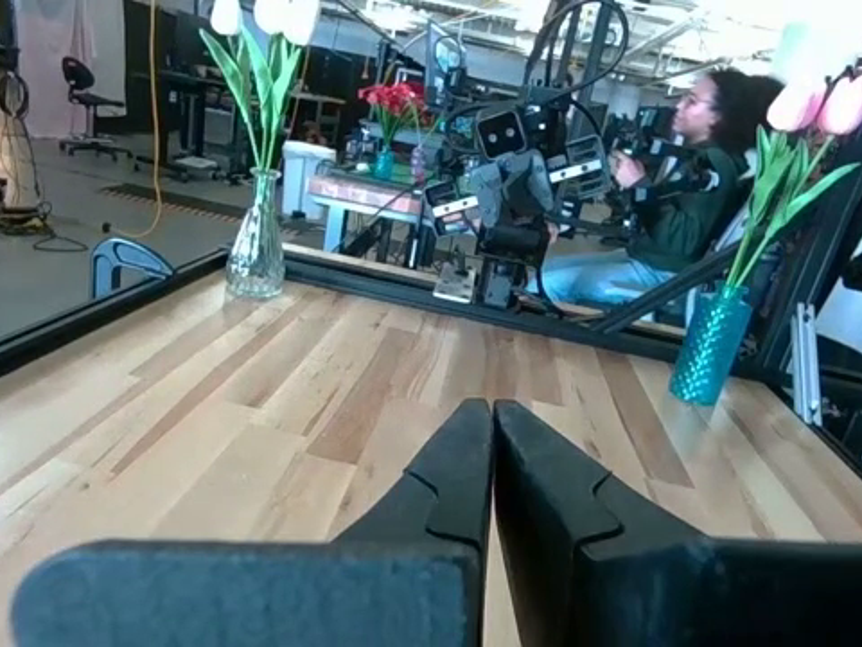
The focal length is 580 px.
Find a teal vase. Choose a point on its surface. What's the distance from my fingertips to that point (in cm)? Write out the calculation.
Where the fingertips would meet: pixel (496, 430), depth ≈ 11.0 cm
Teal vase: pixel (722, 313), depth ≈ 61.5 cm
Ahead = object depth - fingertip depth = 61.5 - 11.0 = 50.5 cm
Right of the fingertips ≈ 28.8 cm
Down from the fingertips ≈ -3.5 cm
Distance = √(ahead² + right² + down²) = √(50.5² + 28.8² + (-3.5)²) = 58.2 cm
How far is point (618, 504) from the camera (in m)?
0.066
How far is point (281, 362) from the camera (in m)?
0.542
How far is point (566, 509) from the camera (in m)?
0.065
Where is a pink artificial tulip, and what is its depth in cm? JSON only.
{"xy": [846, 106], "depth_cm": 49.8}
